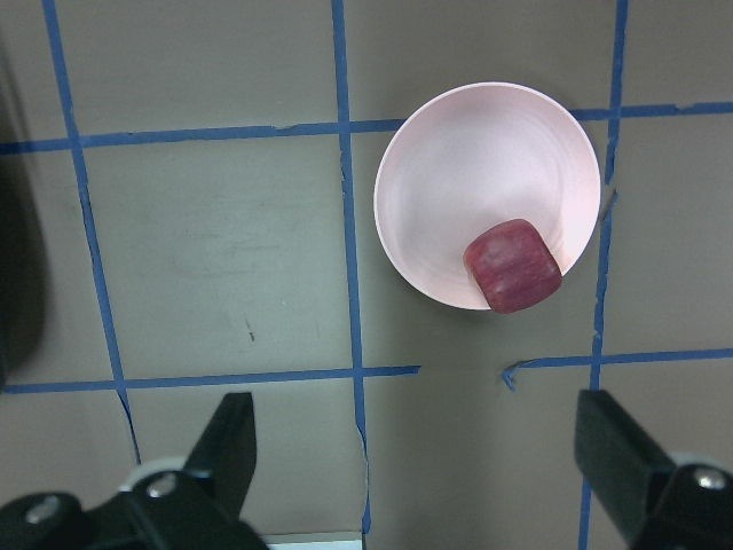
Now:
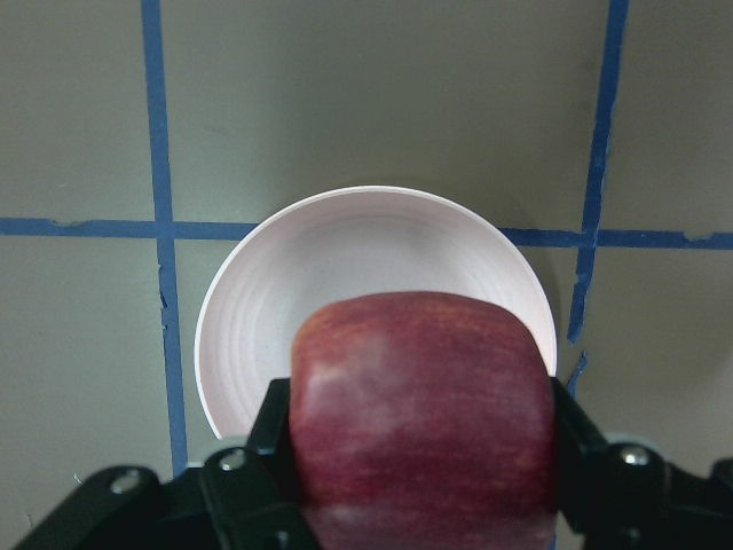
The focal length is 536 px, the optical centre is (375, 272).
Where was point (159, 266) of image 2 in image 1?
[341, 152]
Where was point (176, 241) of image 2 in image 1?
[352, 134]
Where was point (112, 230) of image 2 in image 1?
[311, 130]
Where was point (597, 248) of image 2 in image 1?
[620, 119]
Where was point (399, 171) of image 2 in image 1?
[492, 76]
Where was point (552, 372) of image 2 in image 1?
[598, 197]
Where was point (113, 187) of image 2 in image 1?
[312, 101]
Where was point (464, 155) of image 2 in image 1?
[533, 63]
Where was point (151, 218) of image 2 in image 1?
[335, 120]
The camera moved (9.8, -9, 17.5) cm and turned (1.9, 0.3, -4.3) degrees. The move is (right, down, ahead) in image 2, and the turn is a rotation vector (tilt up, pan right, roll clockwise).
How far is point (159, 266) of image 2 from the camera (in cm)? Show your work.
Same point in image 1: (341, 152)
Lens distortion: small
Corrected for the turn = (341, 152) rotated by (-1.9, -0.3, 4.3) degrees = (347, 168)
Shift in x = 347 - 159 = 188 px
Pixels from centre = 347 - 375 = -28 px
Depth = (focal length * move right - pixels from centre * move ahead) / shift = (536 * 9.8 - (-28) * 17.5) / 188 = (5252.8 - (-490)) / 188 = 5742.8 / 188 = 30.5 cm
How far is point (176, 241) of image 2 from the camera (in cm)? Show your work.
Same point in image 1: (352, 134)
Lens distortion: small
Corrected for the turn = (352, 134) rotated by (-1.9, -0.3, 4.3) degrees = (359, 151)
Shift in x = 359 - 176 = 183 px
Pixels from centre = 359 - 375 = -16 px
Depth = (focal length * move right - pixels from centre * move ahead) / shift = (536 * 9.8 - (-16) * 17.5) / 183 = (5252.8 - (-280)) / 183 = 5532.8 / 183 = 30.2 cm
